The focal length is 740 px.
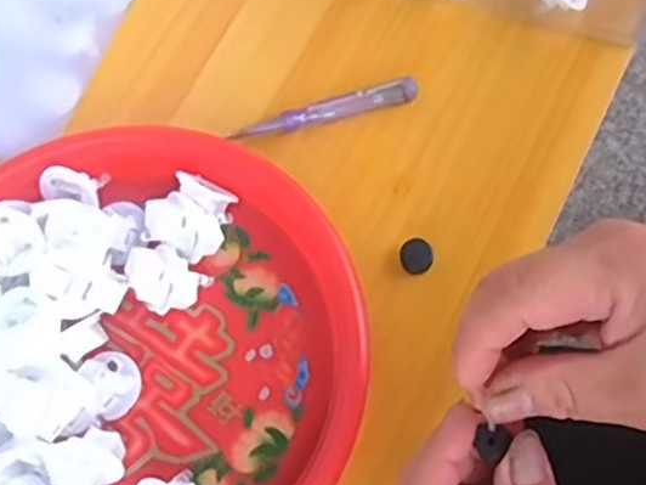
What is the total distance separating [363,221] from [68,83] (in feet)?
0.62

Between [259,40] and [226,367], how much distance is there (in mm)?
189

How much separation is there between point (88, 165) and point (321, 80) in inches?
5.30

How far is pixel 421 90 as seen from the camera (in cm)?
41.6

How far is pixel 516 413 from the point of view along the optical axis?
0.24 meters

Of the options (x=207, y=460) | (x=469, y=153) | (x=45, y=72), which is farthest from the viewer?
(x=45, y=72)

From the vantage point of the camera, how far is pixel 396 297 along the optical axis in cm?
38.1

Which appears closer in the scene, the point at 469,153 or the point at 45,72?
the point at 469,153

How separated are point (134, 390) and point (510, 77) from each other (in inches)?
10.33

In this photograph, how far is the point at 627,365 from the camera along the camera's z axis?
223 millimetres

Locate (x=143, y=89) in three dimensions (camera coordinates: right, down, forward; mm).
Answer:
(-99, -86, 437)

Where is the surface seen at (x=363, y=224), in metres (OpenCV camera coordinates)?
(0.023, -0.010, 0.395)

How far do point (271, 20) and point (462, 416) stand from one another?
27.3 cm

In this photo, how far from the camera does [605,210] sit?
90.2 cm

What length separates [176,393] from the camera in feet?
1.24

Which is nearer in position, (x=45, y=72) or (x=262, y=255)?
(x=262, y=255)

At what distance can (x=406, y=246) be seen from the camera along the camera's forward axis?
0.38 m

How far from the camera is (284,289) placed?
387 mm

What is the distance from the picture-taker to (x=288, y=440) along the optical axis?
36.2 cm

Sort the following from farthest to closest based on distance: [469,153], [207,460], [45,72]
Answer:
[45,72]
[469,153]
[207,460]

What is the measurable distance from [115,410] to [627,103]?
0.81 m

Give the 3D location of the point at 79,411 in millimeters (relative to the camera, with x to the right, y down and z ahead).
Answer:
(-114, 80, 368)

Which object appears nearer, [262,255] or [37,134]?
[262,255]
